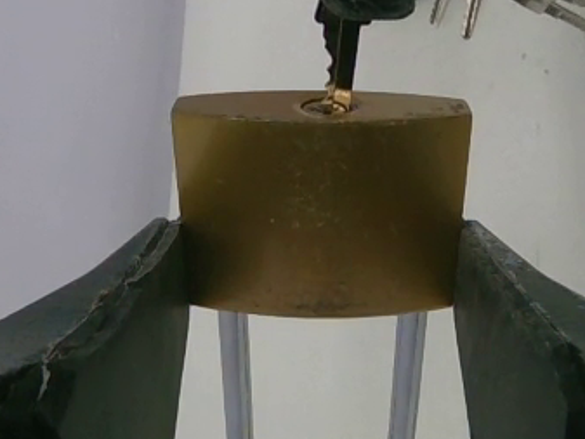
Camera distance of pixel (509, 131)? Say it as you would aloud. Three hundred twenty-three millimetres
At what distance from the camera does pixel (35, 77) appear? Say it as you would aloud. Six hundred forty-two millimetres
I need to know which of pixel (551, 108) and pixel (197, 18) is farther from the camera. Pixel (197, 18)
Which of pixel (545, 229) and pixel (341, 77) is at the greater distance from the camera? Pixel (545, 229)
